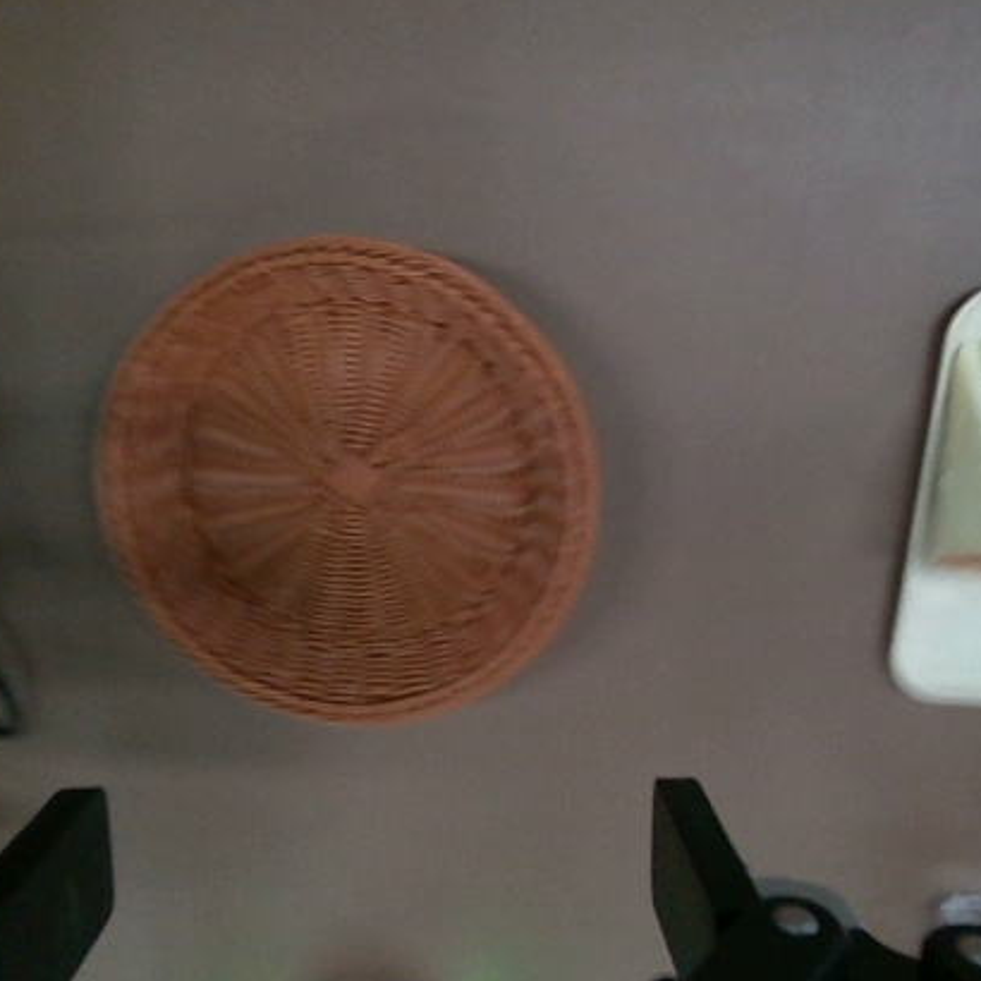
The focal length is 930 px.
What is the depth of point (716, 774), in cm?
63.4
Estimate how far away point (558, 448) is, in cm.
54.1
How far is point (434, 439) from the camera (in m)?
0.572
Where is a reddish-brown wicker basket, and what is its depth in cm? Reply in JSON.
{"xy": [348, 479], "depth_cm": 58.3}
